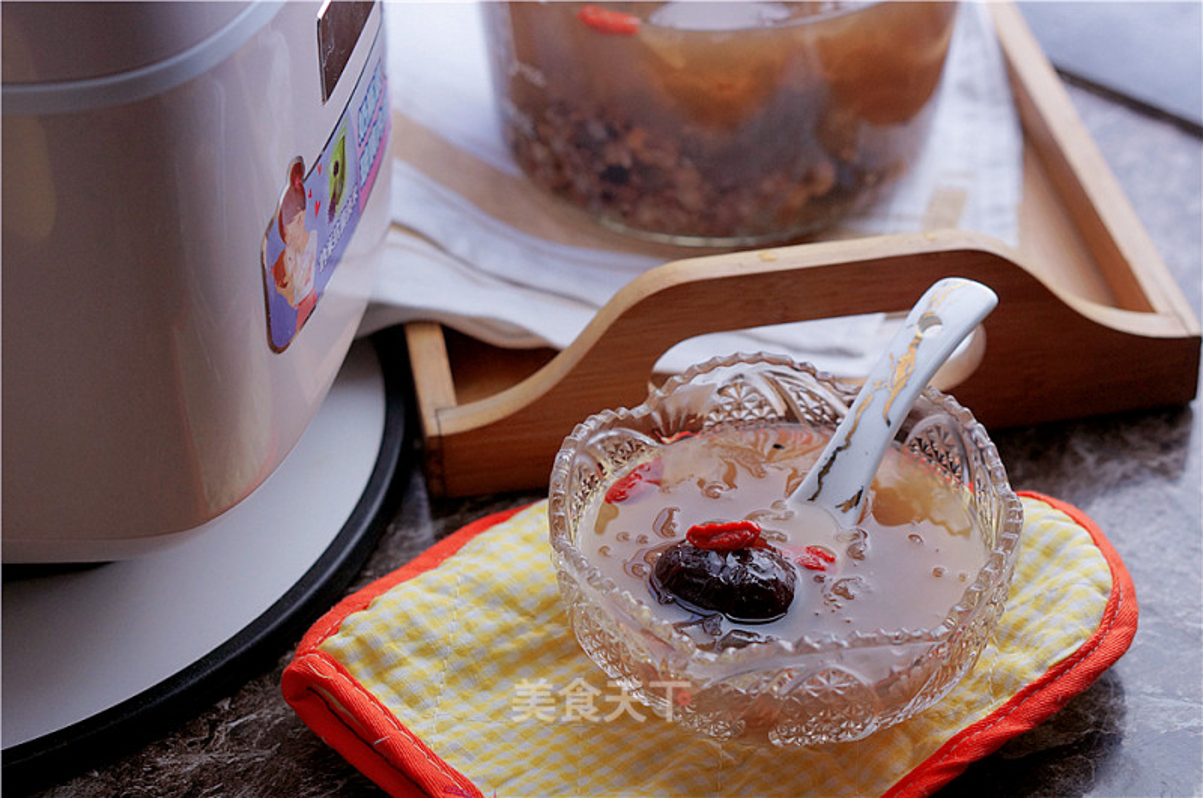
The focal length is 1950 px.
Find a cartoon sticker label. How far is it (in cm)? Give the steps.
Pixel: (325, 206)
Opposite edges: (271, 344), (382, 38)
Size in pixels = sqrt((382 - 271)^2 + (344 - 38)^2) = 326 px
Real size: about 8.8 cm
Distance from the camera = focal length * real size / size in pixels = 1950 * 8.8 / 326 = 52.6 cm
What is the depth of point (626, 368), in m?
0.61
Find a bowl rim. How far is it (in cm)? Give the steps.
Pixel: (805, 645)
Opposite edges: (548, 514), (1017, 550)
Size in pixels = sqrt((1017 - 548)^2 + (550 - 514)^2) = 470 px
Real size: about 12.0 cm
Distance from the camera = focal length * real size / size in pixels = 1950 * 12.0 / 470 = 49.8 cm
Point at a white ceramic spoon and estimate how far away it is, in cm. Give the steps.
Pixel: (889, 400)
Opposite edges: (808, 523), (970, 280)
Size in pixels = sqrt((970 - 808)^2 + (523 - 280)^2) = 292 px
Real size: about 8.2 cm
Distance from the camera = focal length * real size / size in pixels = 1950 * 8.2 / 292 = 54.8 cm
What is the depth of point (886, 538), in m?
0.53
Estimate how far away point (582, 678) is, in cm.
54.2
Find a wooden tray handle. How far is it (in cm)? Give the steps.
Pixel: (799, 296)
Opposite edges: (420, 399), (1196, 338)
Size in pixels = sqrt((1196 - 420)^2 + (399 - 338)^2) = 778 px
Real size: about 24.6 cm
Distance from the camera = focal length * real size / size in pixels = 1950 * 24.6 / 778 = 61.7 cm
